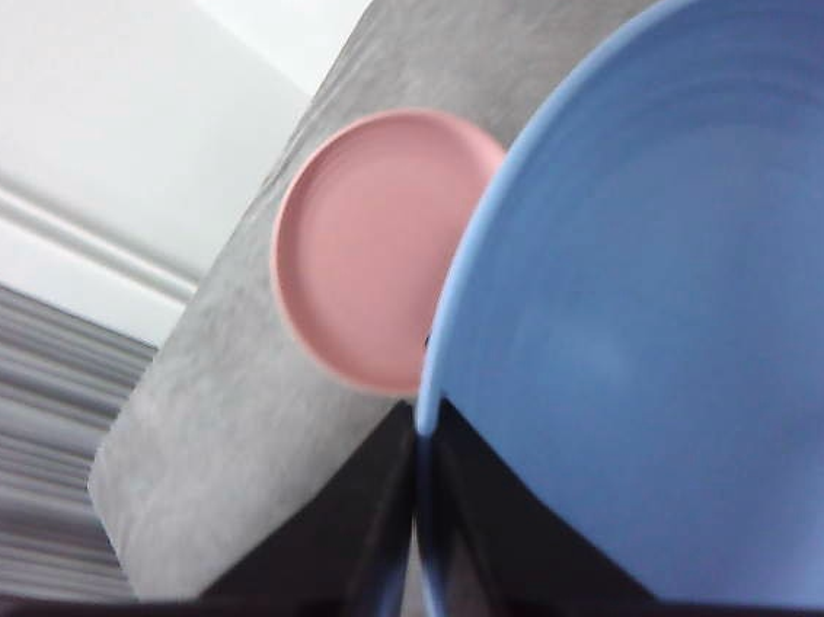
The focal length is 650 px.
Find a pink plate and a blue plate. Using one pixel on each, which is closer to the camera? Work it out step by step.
Pink plate: pixel (374, 210), depth ≈ 45.9 cm
Blue plate: pixel (652, 333), depth ≈ 17.7 cm
Compare the depths: 17.7 < 45.9
Closer: blue plate
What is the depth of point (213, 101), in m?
1.522
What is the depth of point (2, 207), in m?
1.319
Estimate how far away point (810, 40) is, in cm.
16.1
